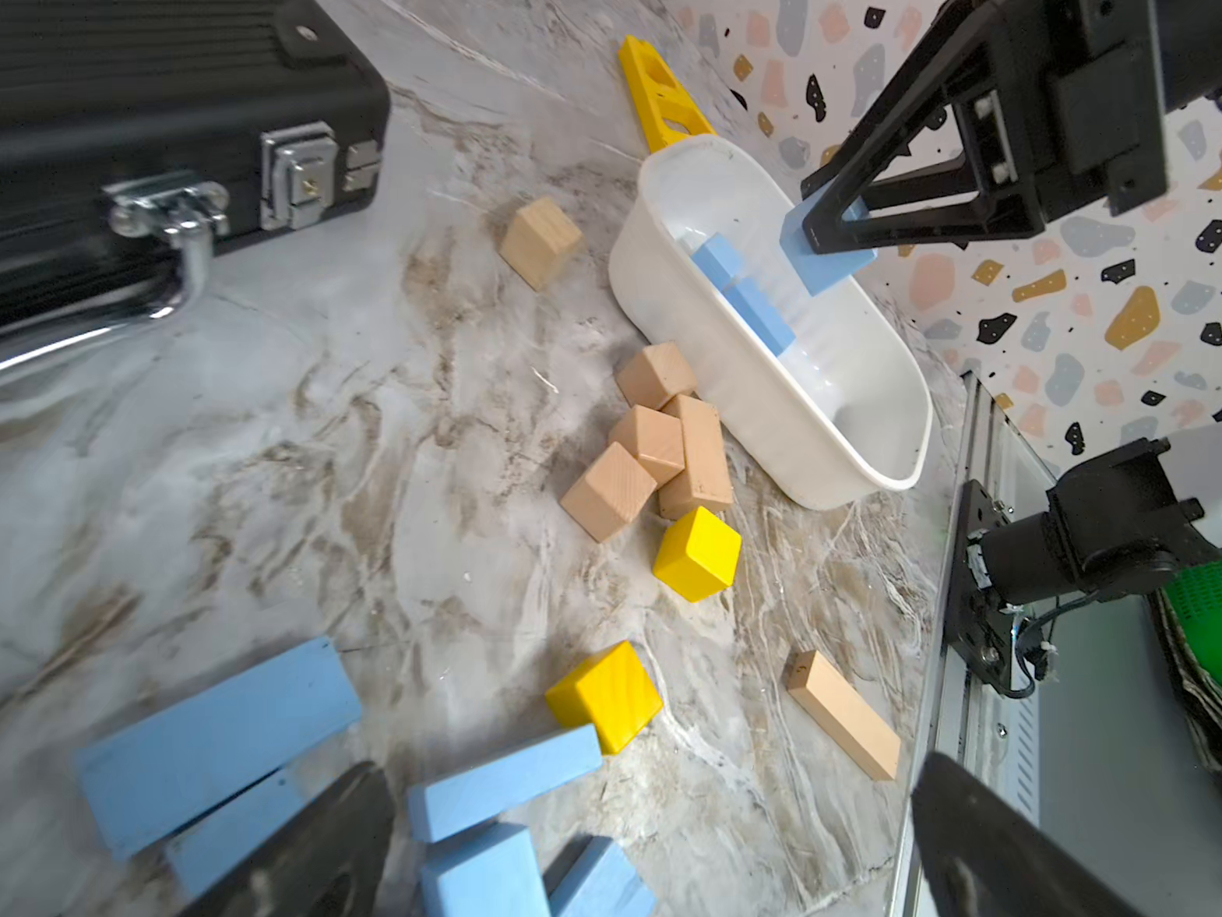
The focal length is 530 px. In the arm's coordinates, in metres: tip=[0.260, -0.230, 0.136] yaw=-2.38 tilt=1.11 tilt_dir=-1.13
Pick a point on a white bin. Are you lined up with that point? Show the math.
White bin: at (709, 192)
Spot straight below the gripper: (486, 804)
Gap right in the image ≈ 0.099 m
Gap up in the image ≈ 0.364 m
Image right, in the arm's axes = (cos(yaw), sin(yaw)) = (cos(-2.38), sin(-2.38)) = (-0.724, -0.690)
Image up, in the arm's axes = (-sin(yaw), cos(yaw)) = (0.690, -0.724)
Move = gap right * image right + gap up * image up = 0.099 * (-0.724, -0.690) + 0.364 * (0.690, -0.724) = (0.179, -0.332) m
New position = tip + move = (0.260, -0.230) + (0.179, -0.332) = (0.439, -0.562) m
Distance to move = sqrt(0.179^2 + (-0.332)^2) = 0.377 m
Lined up (within 0.02 m)? 0.377 >= 0.02, so no
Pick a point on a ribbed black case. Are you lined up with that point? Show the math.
Ribbed black case: at (71, 99)
Spot straight below the gripper: (486, 804)
Gap right in the image ≈ -0.154 m
Gap up in the image ≈ 0.157 m
Image right, in the arm's axes = (cos(yaw), sin(yaw)) = (cos(-2.38), sin(-2.38)) = (-0.724, -0.690)
Image up, in the arm's axes = (-sin(yaw), cos(yaw)) = (0.690, -0.724)
Move = gap right * image right + gap up * image up = -0.154 * (-0.724, -0.690) + 0.157 * (0.690, -0.724) = (0.220, -0.007) m
New position = tip + move = (0.260, -0.230) + (0.220, -0.007) = (0.480, -0.237) m
Distance to move = sqrt(0.220^2 + (-0.007)^2) = 0.220 m
Lined up (within 0.02 m)? 0.220 >= 0.02, so no
